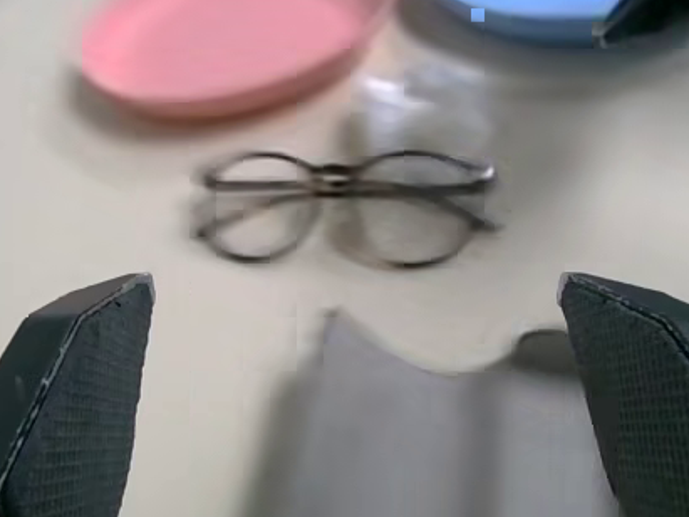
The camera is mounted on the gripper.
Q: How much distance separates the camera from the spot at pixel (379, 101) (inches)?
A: Around 12.6in.
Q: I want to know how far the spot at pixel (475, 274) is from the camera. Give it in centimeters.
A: Around 25.6cm.
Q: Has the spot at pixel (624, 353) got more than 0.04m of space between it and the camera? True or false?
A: True.
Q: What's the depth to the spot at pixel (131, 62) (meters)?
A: Around 0.400m.
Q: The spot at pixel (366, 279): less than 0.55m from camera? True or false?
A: True.
